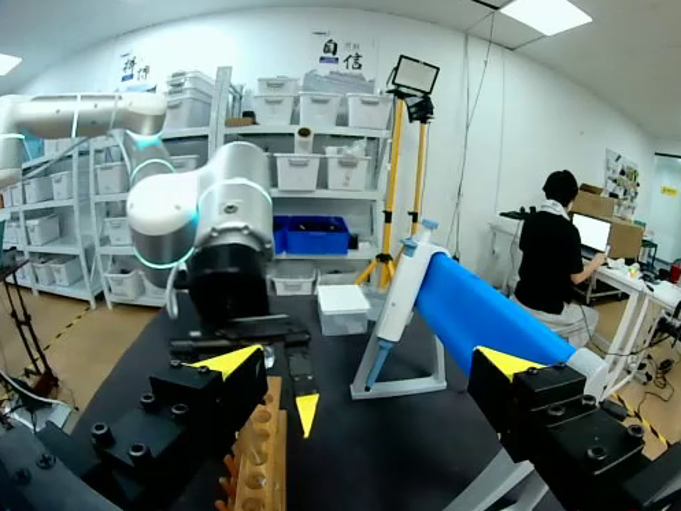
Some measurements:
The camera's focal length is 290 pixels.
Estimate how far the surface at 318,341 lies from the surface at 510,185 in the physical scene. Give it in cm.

274 centimetres

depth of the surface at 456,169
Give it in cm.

239 centimetres

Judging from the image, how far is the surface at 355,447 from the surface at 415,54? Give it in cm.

275 centimetres

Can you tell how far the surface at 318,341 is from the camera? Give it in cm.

59 centimetres

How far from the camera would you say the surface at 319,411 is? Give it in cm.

40 centimetres

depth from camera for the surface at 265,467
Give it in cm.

22 centimetres

